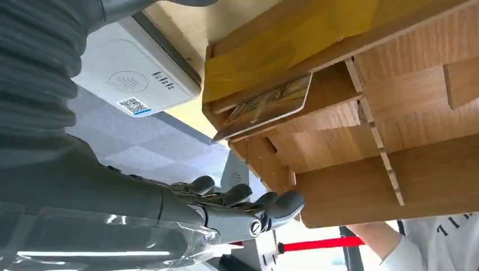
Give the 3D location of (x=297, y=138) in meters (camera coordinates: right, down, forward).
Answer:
(0.057, 0.001, 0.241)

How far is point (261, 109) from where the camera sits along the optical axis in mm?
135

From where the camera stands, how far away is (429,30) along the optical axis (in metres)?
0.133

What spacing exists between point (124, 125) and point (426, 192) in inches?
77.75

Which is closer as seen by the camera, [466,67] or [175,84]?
[466,67]

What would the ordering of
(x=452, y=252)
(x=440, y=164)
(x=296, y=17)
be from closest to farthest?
(x=296, y=17)
(x=440, y=164)
(x=452, y=252)

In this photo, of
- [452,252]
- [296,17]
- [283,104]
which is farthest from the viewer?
[452,252]

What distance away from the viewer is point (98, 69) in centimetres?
19.1

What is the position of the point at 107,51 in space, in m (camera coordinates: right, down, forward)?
(-0.095, -0.062, 0.174)

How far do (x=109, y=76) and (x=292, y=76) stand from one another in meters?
0.149

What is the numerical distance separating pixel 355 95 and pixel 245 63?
0.078 meters

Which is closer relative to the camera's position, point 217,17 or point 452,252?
point 217,17

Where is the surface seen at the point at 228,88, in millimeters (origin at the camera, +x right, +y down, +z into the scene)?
(-9, -35, 176)

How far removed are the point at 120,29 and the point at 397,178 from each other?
0.255 metres

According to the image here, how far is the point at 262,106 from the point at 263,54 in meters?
0.052

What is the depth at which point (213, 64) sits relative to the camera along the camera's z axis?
19.4cm

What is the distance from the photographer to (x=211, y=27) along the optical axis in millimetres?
197

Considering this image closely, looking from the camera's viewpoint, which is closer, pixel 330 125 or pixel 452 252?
pixel 330 125

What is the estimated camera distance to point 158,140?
6.895ft

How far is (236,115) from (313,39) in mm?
65

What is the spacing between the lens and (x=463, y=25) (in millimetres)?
128

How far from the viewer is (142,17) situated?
0.175 m

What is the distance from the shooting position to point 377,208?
221mm
